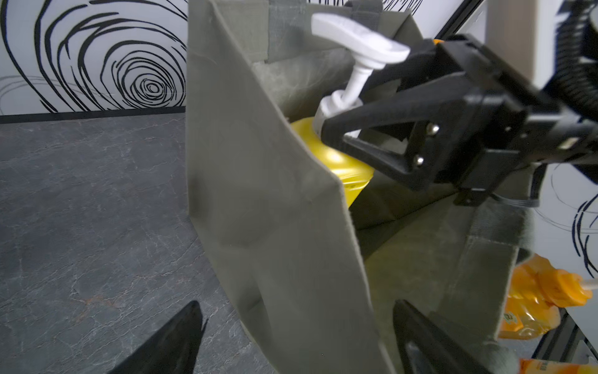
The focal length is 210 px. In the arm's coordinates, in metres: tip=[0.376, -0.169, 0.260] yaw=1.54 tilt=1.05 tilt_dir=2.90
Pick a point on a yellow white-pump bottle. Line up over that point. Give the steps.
Yellow white-pump bottle: at (377, 51)
Spot straight below the gripper: (237, 319)
Offset right in the image: about 0.025 m
Offset up in the image: about 0.112 m
Image right, in the arm's axes = (cos(yaw), sin(yaw)) = (cos(1.54), sin(1.54)) = (0.031, 1.000)
Image up, in the arm's axes = (-sin(yaw), cos(yaw)) = (-1.000, 0.031)
Move = offset right * image right + offset up * image up = 0.025 * (0.031, 1.000) + 0.112 * (-1.000, 0.031) = (-0.111, 0.028) m
New position = tip + move = (0.376, -0.169) + (-0.111, 0.028) = (0.265, -0.141) m
Length of the move = sqrt((-0.111)^2 + 0.028^2) = 0.114 m
Lined up before moving (within 0.02 m)? 0.114 >= 0.02, so no
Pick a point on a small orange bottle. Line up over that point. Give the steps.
Small orange bottle: at (545, 289)
Spot straight below the gripper: (237, 319)
Offset right in the image: about 0.315 m
Offset up in the image: about 0.025 m
Image right, in the arm's axes = (cos(yaw), sin(yaw)) = (cos(1.54), sin(1.54)) = (0.031, 1.000)
Image up, in the arm's axes = (-sin(yaw), cos(yaw)) = (-1.000, 0.031)
Move = offset right * image right + offset up * image up = 0.315 * (0.031, 1.000) + 0.025 * (-1.000, 0.031) = (-0.015, 0.316) m
New position = tip + move = (0.376, -0.169) + (-0.015, 0.316) = (0.361, 0.147) m
Length of the move = sqrt((-0.015)^2 + 0.316^2) = 0.316 m
Lined up before moving (within 0.02 m)? 0.316 >= 0.02, so no
